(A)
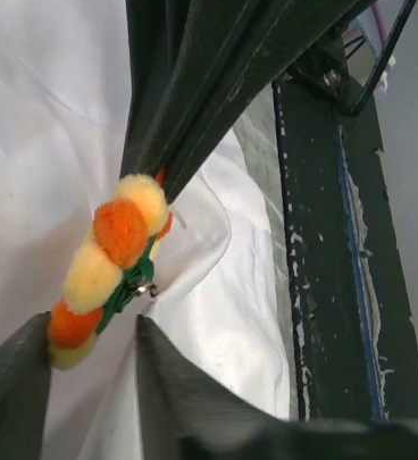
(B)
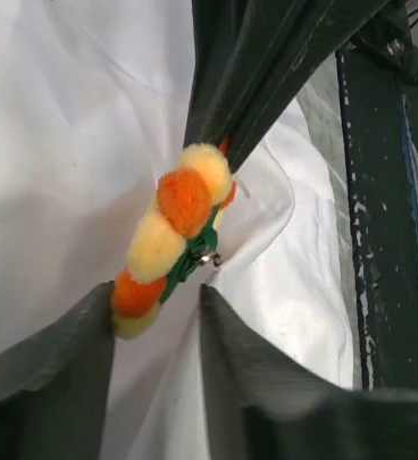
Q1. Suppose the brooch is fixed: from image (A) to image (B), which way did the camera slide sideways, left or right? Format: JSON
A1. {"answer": "left"}

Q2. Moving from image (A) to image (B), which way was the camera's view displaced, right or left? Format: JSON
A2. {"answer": "left"}

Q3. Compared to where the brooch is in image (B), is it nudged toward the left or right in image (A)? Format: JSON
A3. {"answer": "left"}

